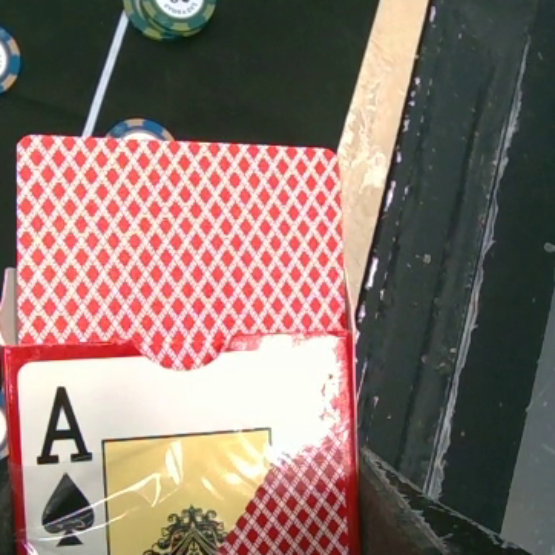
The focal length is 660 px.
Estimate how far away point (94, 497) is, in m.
0.114
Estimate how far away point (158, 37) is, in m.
0.344
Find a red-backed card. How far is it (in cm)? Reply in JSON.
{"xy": [181, 256], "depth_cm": 12.3}
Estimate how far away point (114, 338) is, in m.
0.118
